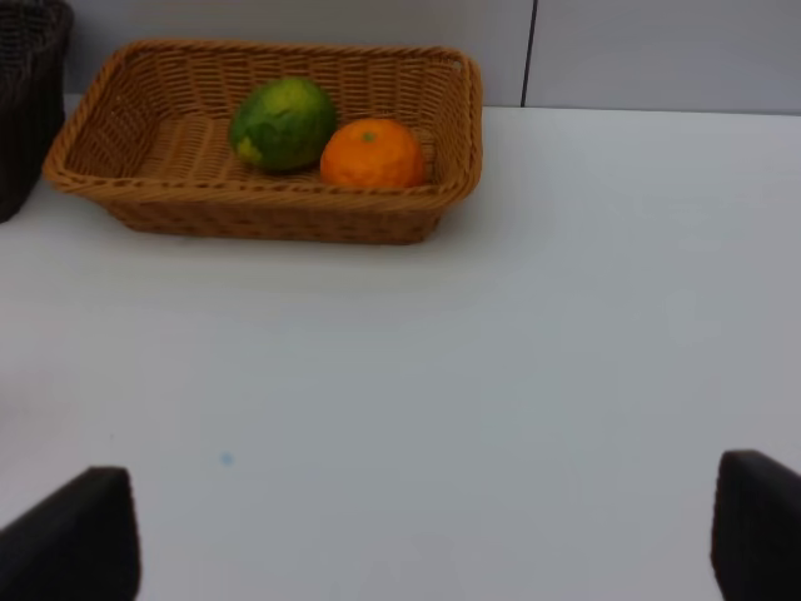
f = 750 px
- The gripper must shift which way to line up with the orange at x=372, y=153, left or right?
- The orange at x=372, y=153 lies to the gripper's left.
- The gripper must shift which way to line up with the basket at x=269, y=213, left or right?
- The basket at x=269, y=213 lies to the gripper's left.
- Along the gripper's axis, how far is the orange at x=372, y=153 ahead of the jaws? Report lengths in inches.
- The gripper's remaining advance to be level with the orange at x=372, y=153 is 16.7 in.
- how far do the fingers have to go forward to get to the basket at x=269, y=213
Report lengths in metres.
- For the fingertips to be even with the basket at x=269, y=213, the arm must advance 0.408 m.
